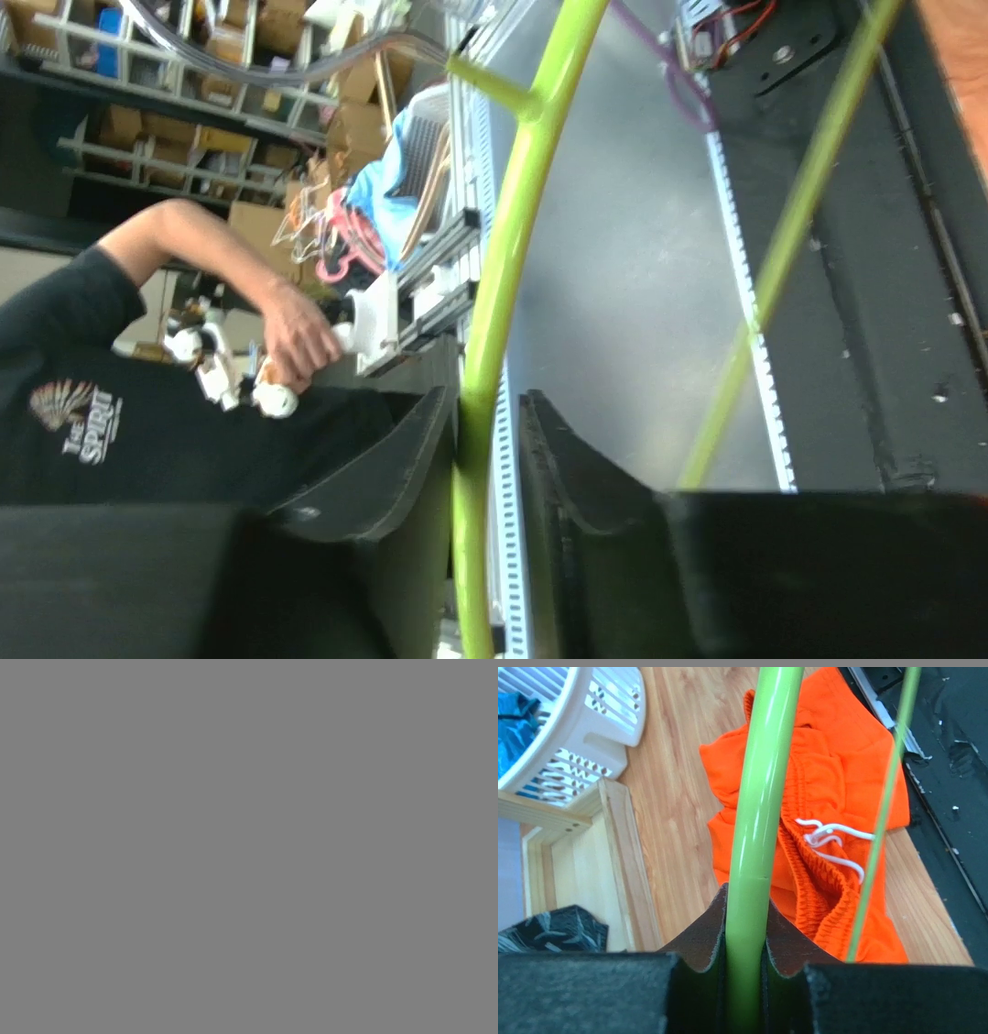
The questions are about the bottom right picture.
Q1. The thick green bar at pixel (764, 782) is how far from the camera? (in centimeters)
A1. I'd estimate 8.7 cm.

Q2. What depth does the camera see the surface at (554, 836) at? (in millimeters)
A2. Maybe 636 mm.

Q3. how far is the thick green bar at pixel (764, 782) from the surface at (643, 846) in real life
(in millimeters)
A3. It's about 487 mm.

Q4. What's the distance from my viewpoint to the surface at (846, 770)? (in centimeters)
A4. Somewhere near 38.2 cm.

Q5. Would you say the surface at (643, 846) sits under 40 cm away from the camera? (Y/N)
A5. N

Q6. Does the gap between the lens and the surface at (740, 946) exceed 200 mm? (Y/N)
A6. N

